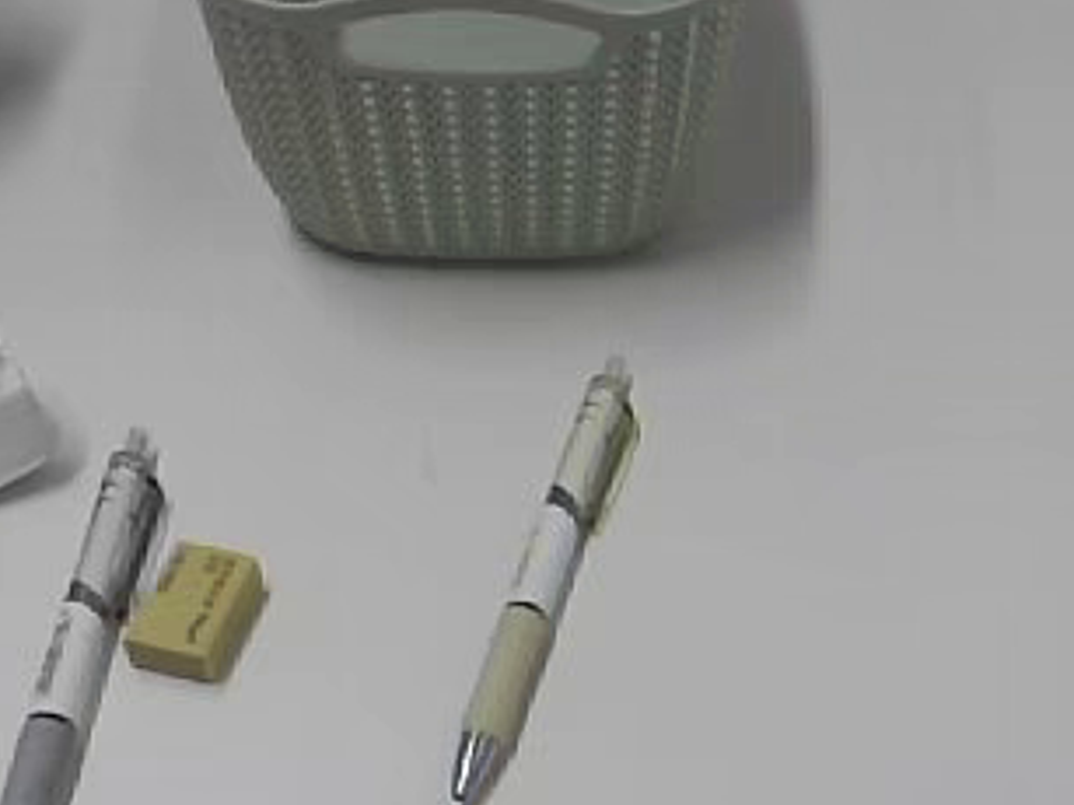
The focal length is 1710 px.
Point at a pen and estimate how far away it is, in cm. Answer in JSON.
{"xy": [127, 509], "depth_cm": 42.7}
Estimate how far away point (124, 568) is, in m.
0.419
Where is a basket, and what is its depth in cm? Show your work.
Location: (470, 54)
Opposite edges: (218, 61), (725, 61)
Apparent size = 725 − 218 = 507 px
Actual size ≈ 13.2 cm
Distance from the camera = focal length × actual size ÷ apparent size = 1710 × 13.2 ÷ 507 = 44.5 cm
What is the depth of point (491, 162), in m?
0.458
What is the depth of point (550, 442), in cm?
45.8
